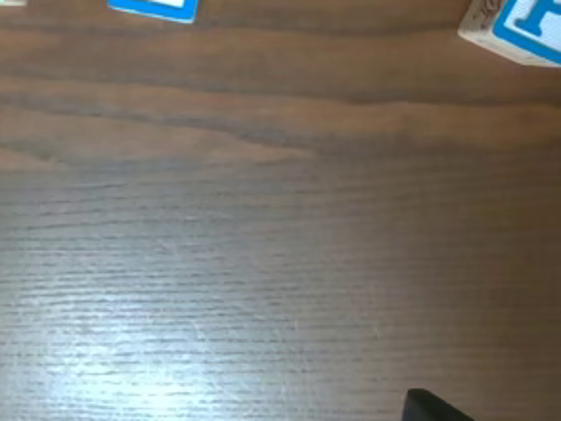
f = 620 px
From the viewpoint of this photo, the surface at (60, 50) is 0.238 metres away.
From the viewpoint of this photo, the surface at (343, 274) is 0.276 metres away.
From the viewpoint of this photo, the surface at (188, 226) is 0.263 metres away.
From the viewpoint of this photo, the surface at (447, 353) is 0.291 metres away.
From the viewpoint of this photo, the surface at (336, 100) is 0.256 metres away.
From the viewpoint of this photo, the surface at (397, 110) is 0.260 metres away.
